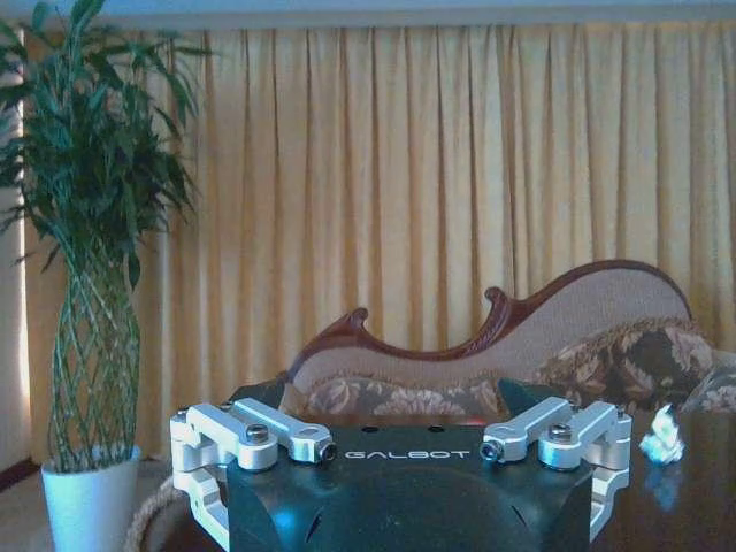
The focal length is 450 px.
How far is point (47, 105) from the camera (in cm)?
160.0
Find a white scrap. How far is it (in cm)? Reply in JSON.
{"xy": [662, 437], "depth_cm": 50.2}
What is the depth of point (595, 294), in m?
1.80
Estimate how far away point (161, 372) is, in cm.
235.0
